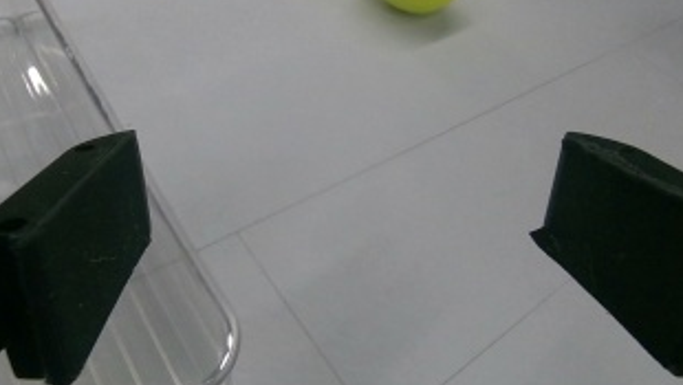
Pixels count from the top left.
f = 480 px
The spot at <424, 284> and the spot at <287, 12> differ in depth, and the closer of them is the spot at <424, 284>.
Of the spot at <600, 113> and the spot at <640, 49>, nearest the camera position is the spot at <600, 113>.
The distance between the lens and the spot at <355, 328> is 17.4 cm.
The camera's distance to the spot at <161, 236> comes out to 18.3 cm.
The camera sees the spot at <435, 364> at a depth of 17.1 cm.
